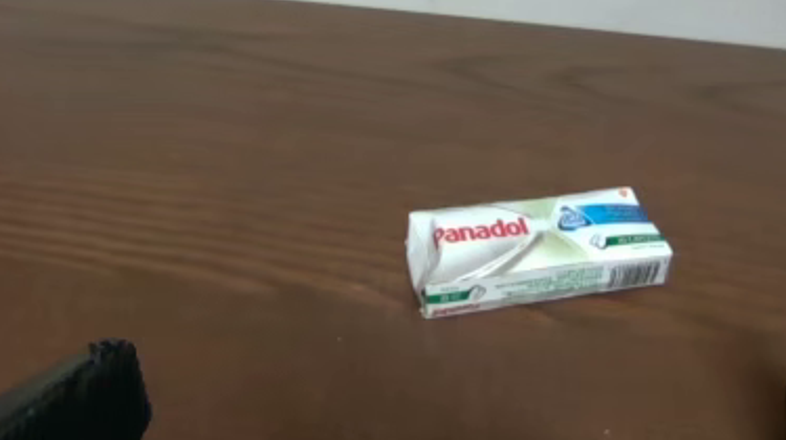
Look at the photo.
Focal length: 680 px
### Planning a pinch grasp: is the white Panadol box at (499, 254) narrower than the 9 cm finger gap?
yes

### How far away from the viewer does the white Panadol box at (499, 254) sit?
31.7 cm

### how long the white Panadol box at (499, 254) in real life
12.2 cm

